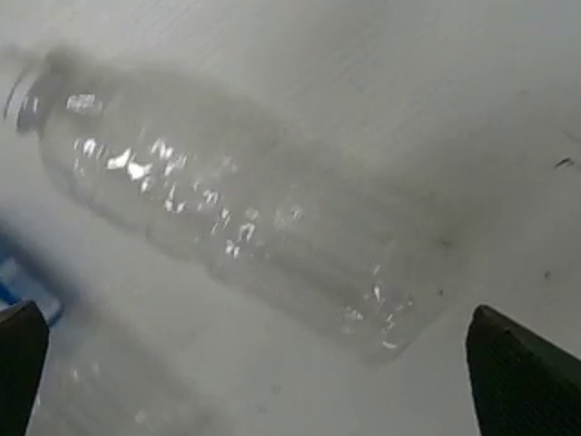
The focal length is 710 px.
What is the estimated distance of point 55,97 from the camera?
13.14 inches

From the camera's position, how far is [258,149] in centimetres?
33.4

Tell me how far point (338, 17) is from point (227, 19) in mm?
49

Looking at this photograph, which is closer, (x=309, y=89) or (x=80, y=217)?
(x=309, y=89)

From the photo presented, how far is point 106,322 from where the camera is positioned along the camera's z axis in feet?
1.21

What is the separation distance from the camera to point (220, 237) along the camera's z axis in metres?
0.35

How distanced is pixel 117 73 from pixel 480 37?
0.537 ft

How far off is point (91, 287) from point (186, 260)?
53 millimetres

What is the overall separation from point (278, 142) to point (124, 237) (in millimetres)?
91

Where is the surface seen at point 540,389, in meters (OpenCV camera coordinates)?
(0.037, 0.026, 0.106)

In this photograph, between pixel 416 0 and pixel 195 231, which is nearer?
pixel 416 0

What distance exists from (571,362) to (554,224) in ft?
0.80

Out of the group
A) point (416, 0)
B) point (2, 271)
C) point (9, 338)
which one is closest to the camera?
point (9, 338)

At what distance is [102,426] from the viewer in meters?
0.39

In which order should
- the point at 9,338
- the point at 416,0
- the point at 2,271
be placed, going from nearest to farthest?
the point at 9,338, the point at 416,0, the point at 2,271

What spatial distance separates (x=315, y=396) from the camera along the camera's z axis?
371 millimetres

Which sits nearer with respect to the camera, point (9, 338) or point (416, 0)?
point (9, 338)

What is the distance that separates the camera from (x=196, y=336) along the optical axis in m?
0.37

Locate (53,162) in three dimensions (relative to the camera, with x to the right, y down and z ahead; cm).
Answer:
(-11.5, -2.7, 34.3)

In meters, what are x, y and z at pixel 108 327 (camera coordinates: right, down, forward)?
(-0.095, 0.057, 0.368)

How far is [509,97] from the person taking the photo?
1.045ft

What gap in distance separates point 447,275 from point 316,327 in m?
0.07

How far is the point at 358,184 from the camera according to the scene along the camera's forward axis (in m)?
0.34
